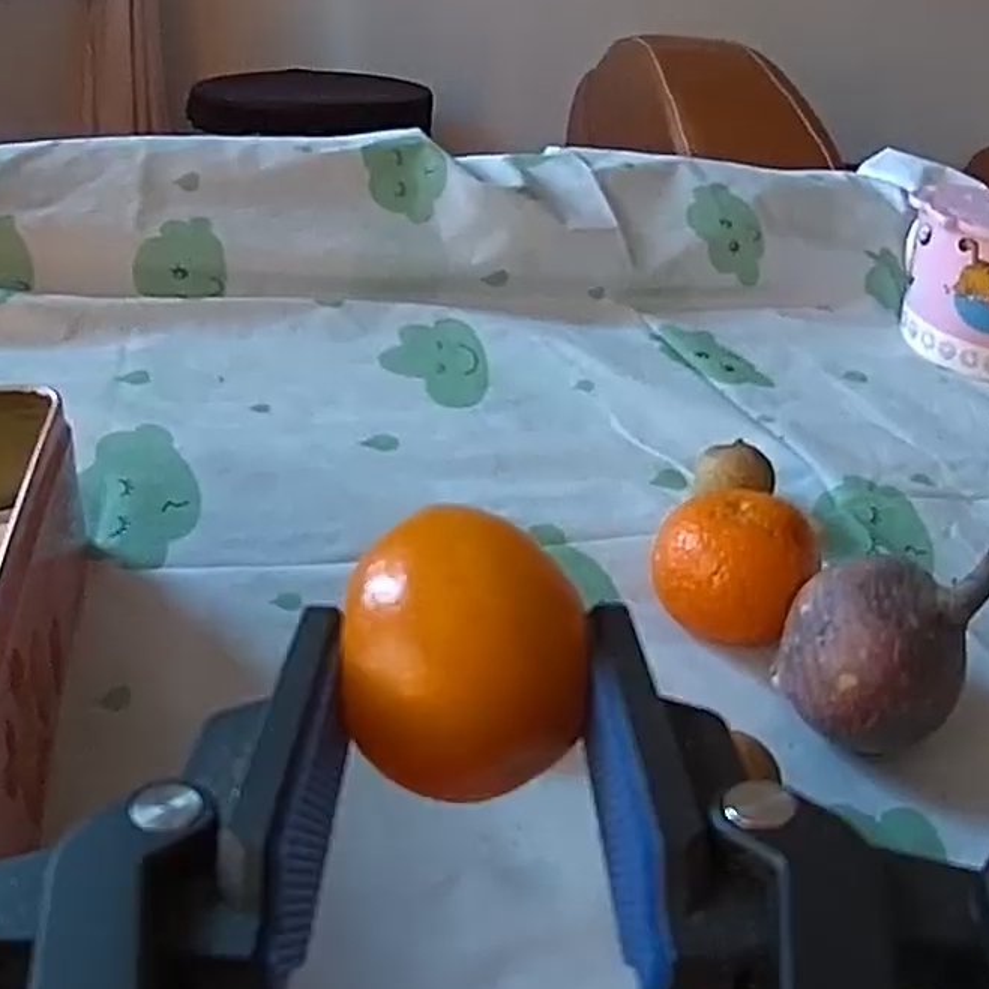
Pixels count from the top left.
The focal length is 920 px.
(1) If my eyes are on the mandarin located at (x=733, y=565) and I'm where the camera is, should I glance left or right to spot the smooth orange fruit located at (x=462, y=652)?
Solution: left
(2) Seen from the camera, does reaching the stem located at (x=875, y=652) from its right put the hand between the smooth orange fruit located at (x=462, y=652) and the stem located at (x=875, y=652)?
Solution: no
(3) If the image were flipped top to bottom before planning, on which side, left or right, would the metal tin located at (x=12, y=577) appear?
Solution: left
